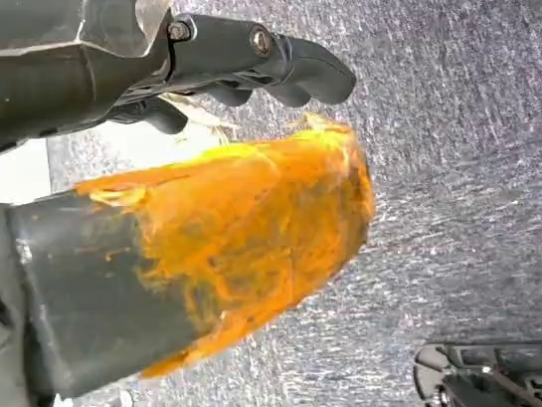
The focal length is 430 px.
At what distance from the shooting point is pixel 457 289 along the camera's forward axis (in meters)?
0.507

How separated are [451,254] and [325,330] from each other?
0.209 m

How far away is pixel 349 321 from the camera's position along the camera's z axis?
592 millimetres

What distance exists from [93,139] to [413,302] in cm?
78.4

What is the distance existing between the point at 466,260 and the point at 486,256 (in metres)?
0.021

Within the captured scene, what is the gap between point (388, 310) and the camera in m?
0.558

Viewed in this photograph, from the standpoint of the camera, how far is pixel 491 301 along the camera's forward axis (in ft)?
1.591

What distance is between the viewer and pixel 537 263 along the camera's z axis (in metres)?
0.459

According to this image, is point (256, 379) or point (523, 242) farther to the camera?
point (256, 379)

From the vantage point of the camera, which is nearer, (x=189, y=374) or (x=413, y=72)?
(x=413, y=72)

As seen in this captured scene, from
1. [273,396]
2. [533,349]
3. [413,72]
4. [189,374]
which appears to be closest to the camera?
[533,349]

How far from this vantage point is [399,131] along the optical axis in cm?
54.9

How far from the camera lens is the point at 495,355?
0.459m

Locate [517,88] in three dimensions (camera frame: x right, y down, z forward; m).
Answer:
(0.259, -0.122, 0.471)

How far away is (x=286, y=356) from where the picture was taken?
2.165 ft

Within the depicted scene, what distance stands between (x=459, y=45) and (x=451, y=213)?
192 millimetres

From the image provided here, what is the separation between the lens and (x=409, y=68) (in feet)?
1.775

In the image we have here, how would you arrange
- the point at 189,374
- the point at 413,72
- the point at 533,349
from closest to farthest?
the point at 533,349 → the point at 413,72 → the point at 189,374

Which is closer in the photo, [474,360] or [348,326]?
[474,360]

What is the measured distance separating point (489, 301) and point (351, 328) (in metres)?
0.180

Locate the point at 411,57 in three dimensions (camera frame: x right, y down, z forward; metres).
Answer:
(0.170, -0.179, 0.540)

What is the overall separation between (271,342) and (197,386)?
21.4cm

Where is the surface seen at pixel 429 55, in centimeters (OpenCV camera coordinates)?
(18.7, -17.6, 52.6)
